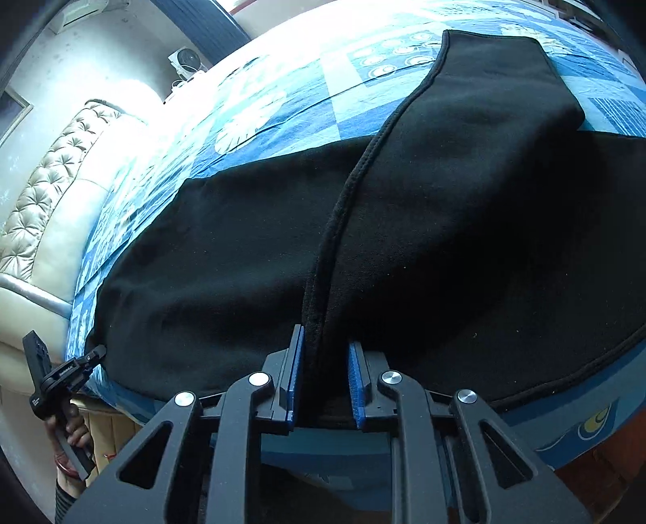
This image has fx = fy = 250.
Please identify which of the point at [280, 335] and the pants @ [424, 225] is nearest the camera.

the pants @ [424, 225]

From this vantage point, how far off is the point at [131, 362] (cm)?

about 17.7cm

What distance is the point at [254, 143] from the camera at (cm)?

about 24.7cm

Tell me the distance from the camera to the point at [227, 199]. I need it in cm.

about 19.6cm

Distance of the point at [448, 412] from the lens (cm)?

about 6.2cm

